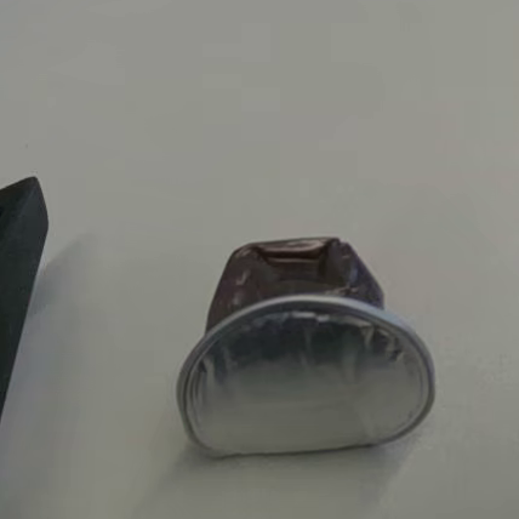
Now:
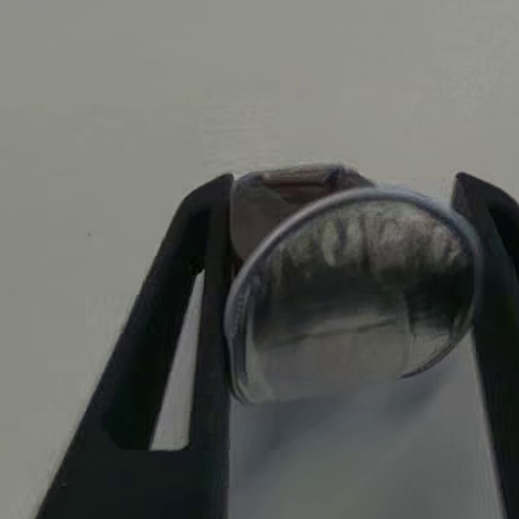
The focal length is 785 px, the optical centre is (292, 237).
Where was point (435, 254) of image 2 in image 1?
moved
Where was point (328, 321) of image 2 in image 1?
moved
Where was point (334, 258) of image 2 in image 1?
moved
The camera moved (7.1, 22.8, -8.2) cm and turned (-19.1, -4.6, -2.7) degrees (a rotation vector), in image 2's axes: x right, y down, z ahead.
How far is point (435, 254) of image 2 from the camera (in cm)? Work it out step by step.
Same point in image 1: it moved, so can't triangulate
Depth ≈ 9.7 cm
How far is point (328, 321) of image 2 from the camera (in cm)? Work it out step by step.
Same point in image 1: it moved, so can't triangulate
Depth ≈ 9.8 cm
